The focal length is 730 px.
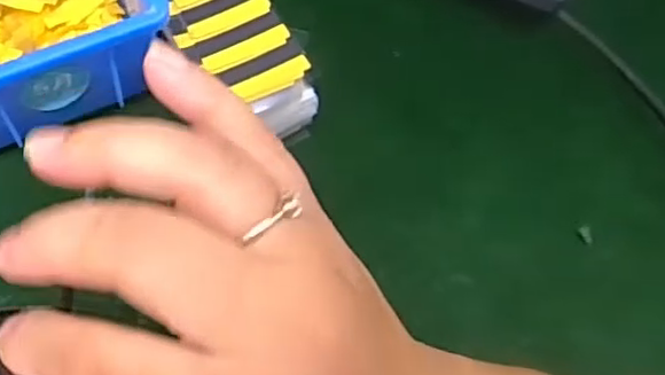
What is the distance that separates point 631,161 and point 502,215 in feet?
0.20

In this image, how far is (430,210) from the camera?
32.5cm

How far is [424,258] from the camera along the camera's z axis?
1.039 ft

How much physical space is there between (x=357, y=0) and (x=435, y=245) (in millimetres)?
123

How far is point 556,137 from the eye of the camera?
339 millimetres

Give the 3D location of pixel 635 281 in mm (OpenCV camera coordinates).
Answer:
(119, 36, 336)

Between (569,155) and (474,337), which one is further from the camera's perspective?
(569,155)

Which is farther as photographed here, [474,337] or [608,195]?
[608,195]

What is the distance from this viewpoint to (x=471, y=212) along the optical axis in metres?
0.33

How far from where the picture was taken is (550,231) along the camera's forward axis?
33.3 cm

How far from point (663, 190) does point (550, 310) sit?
71 millimetres

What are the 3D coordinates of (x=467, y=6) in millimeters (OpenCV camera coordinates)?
(62, -88, 363)

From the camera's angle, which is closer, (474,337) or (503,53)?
(474,337)

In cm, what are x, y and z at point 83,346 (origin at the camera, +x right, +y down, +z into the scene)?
(-5.4, 3.5, 15.5)

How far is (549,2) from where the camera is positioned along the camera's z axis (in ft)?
1.15

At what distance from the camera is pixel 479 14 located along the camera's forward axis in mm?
360

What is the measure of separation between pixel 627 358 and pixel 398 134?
122mm

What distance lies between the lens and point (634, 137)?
1.124ft

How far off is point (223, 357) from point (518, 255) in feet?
0.66

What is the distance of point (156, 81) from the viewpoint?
6.84 inches
